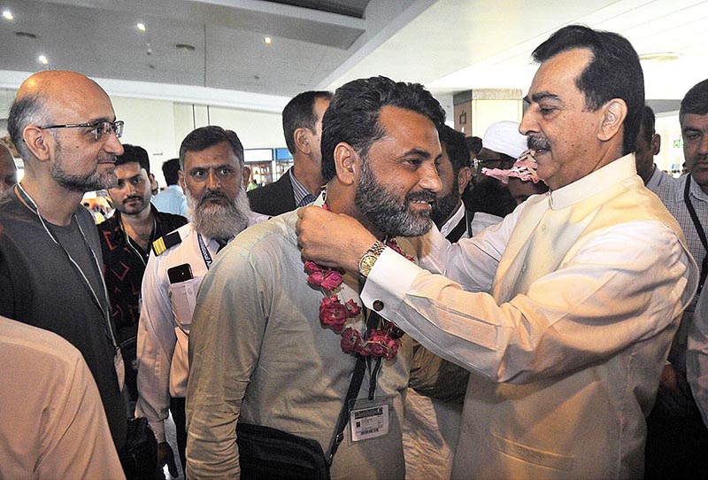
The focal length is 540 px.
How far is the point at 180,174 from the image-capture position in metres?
3.11

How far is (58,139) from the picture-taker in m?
1.92

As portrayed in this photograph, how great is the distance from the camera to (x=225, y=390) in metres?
1.46

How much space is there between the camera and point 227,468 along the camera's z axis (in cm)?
147

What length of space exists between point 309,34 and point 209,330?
27.0ft

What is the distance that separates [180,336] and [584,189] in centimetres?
172

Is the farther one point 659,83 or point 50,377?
point 659,83

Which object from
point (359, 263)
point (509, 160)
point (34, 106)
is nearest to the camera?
point (359, 263)

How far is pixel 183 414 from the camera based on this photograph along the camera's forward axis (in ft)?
7.59

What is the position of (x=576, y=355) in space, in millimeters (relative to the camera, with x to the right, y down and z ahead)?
(516, 268, 1255)

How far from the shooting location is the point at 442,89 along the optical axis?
12430mm

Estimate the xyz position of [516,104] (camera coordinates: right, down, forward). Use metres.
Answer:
(3.91, -3.25, 13.02)

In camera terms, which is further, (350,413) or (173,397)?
(173,397)

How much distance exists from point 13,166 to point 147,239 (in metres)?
1.00

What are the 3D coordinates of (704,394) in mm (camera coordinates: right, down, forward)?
(1162, 512, 1792)

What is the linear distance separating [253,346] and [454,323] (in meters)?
0.57

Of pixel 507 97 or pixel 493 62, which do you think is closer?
pixel 493 62

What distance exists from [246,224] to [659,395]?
203 centimetres

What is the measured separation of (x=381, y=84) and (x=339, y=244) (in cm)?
54

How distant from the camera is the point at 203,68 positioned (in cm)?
1246

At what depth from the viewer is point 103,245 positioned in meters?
3.11

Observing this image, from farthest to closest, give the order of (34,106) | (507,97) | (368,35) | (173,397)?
(507,97)
(368,35)
(173,397)
(34,106)

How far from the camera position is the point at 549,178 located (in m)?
1.55
